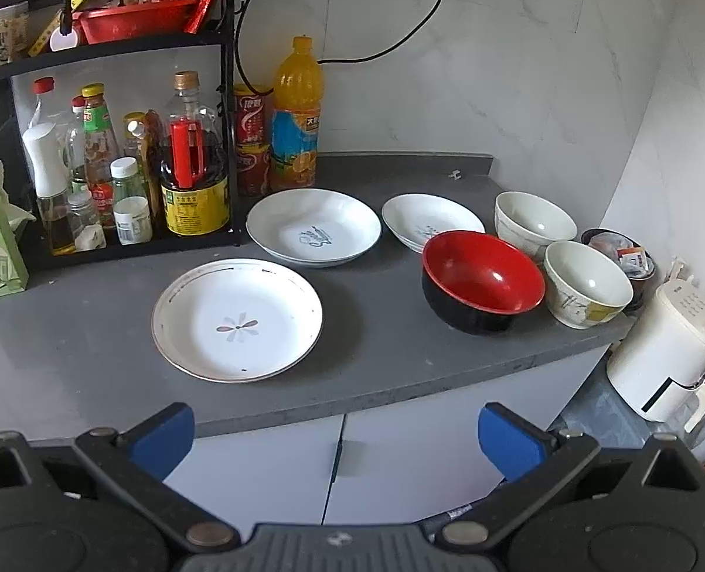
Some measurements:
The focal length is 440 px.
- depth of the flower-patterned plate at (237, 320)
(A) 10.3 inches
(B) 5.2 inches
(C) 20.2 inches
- (C) 20.2 inches
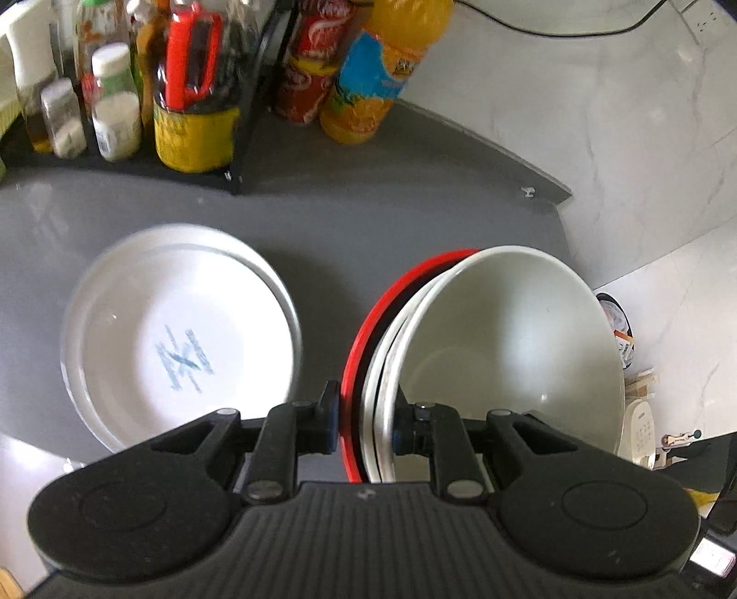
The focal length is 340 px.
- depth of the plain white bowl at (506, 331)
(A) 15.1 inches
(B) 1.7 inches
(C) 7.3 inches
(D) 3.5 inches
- (C) 7.3 inches
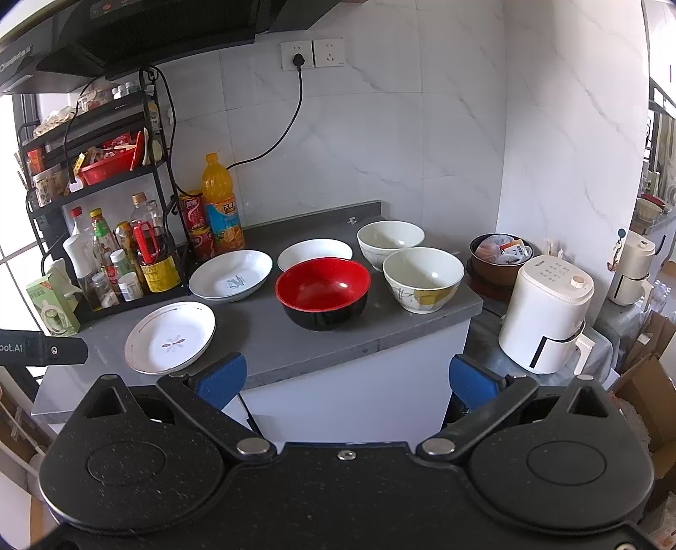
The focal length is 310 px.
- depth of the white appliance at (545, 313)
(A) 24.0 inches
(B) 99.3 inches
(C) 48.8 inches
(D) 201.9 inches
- (A) 24.0 inches
